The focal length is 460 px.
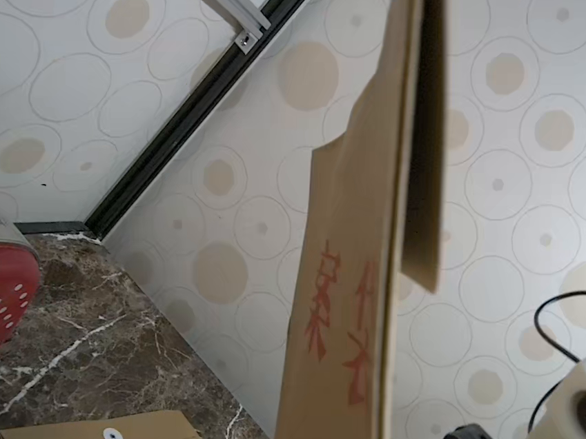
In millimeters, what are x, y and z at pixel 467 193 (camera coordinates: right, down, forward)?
(286, -39, 728)

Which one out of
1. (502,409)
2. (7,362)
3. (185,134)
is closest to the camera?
(7,362)

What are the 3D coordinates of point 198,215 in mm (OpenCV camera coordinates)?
(-161, -1, 875)

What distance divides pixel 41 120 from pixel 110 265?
0.785ft

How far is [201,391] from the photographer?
0.73m

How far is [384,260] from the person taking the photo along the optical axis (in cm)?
8.2

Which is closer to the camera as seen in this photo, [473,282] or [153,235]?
[473,282]

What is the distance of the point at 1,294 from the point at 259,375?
0.52 meters

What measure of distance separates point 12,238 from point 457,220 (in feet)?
1.93

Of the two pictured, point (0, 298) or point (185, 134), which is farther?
point (185, 134)

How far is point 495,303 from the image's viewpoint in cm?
71.2

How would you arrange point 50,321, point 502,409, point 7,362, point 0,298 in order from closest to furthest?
point 0,298 < point 7,362 < point 50,321 < point 502,409

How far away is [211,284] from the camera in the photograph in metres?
0.87

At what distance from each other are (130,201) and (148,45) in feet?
0.94

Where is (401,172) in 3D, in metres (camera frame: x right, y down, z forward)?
(0.020, -0.008, 0.083)

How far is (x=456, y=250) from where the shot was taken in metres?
0.73

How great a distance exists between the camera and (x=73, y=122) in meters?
0.71

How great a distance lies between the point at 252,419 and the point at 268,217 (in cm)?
32.3

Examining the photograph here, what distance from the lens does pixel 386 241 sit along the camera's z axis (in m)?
0.08

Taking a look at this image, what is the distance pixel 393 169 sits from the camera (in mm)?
84

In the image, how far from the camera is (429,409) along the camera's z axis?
2.445ft

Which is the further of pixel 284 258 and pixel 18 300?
pixel 284 258

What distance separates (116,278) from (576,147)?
758 millimetres
